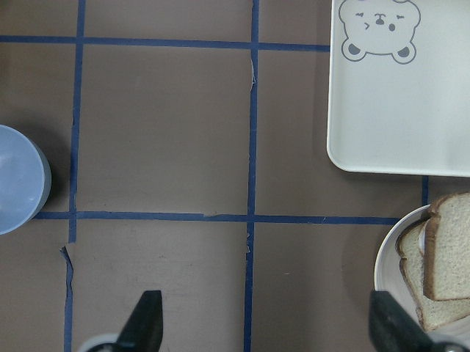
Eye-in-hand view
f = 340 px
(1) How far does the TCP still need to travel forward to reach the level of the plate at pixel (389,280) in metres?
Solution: 0.297
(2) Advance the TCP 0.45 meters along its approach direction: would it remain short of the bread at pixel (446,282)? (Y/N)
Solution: N
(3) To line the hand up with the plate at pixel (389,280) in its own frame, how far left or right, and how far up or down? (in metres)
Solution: 0.198 to the right, then 0.117 down
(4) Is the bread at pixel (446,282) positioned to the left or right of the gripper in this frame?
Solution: right
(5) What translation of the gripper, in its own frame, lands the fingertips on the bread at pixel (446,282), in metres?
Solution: 0.261 to the right, then 0.110 down, then 0.271 forward
